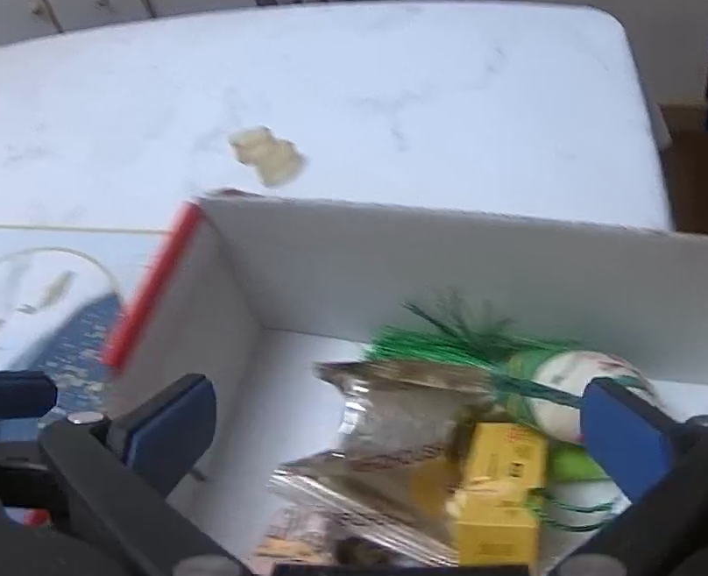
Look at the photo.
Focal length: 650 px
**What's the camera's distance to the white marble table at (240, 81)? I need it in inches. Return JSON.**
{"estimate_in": 21.7}

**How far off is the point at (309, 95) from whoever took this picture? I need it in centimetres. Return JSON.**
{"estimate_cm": 51.4}

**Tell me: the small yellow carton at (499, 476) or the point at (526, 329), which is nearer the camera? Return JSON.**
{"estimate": "small yellow carton at (499, 476)"}

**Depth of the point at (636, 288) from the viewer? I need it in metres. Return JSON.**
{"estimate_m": 0.256}

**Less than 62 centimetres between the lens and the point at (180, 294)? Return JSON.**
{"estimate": true}

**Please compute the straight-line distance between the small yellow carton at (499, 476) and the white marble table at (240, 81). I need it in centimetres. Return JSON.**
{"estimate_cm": 42.5}

